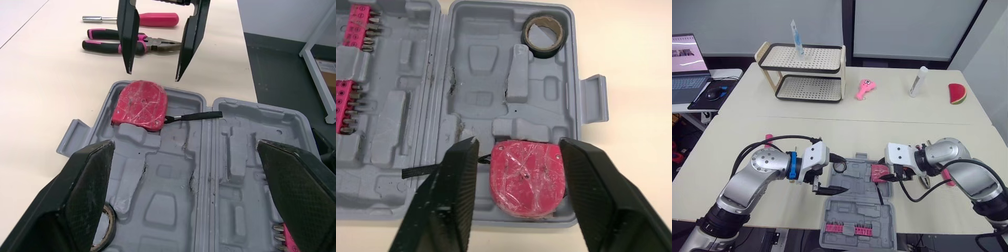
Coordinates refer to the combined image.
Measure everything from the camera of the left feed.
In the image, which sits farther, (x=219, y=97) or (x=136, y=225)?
(x=219, y=97)

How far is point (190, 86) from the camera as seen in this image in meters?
0.294

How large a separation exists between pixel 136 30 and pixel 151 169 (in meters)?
0.131

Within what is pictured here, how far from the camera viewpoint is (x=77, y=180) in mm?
62

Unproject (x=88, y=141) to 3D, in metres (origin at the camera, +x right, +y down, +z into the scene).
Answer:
(-0.082, 0.015, 0.209)

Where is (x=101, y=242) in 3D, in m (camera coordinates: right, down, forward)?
(-0.054, 0.093, 0.163)

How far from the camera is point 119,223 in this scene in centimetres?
17.8

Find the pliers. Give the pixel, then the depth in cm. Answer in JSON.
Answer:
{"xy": [140, 47], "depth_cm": 32.0}

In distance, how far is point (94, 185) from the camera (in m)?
0.073

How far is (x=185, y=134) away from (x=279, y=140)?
113 millimetres

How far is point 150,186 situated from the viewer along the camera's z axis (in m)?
0.199

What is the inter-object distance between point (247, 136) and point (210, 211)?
101 mm

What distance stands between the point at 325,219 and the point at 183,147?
0.170m

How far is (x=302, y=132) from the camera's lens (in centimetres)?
24.5

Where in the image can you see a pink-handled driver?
(142, 19)

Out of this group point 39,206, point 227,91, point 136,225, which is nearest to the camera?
point 39,206

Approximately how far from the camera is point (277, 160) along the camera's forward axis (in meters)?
0.085

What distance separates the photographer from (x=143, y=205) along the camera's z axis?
0.619ft
